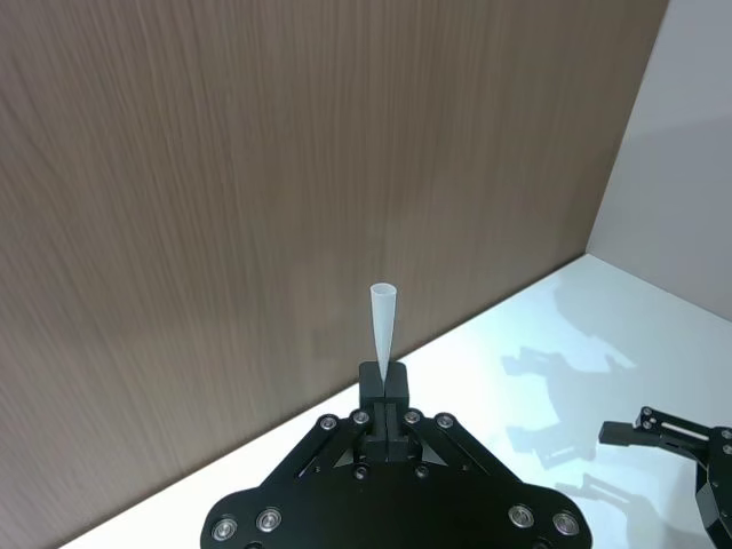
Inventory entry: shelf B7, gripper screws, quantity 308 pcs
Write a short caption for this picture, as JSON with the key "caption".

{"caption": "A black gripper holding a white tapered piece in front of a wood-grain panel"}

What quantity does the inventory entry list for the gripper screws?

308 pcs

Between the surface at 702,448 and the surface at 604,158, which is further from where the shot was taken?

the surface at 604,158

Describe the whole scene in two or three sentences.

A black gripper at the bottom of the view holds a slim white tapered object upright between its jaws. Behind it is a brown wood-grain panel, with a white surface below and a plain pale wall at the right. Part of another black mechanism shows at the right edge, and shadows fall on the white surface.

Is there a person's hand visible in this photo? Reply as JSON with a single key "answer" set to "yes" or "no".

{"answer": "no"}

Checking: how far is the surface at 413,118 from my camera right now?

0.381 m

Camera-to-wood-panelled wall at 287,172 range?

0.334 m

